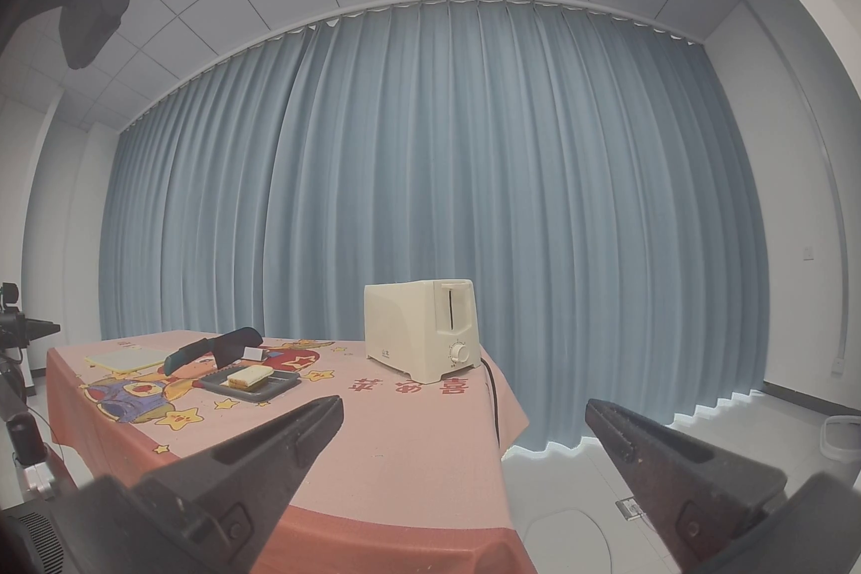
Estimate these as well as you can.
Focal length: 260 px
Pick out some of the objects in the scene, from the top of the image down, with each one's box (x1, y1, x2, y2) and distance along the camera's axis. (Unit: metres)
blue curtain: [100, 0, 768, 449]; 1.224 m
cream toaster: [364, 279, 481, 383]; 0.388 m
gray tray: [198, 365, 300, 403]; 0.351 m
bread slice: [227, 365, 274, 391]; 0.302 m

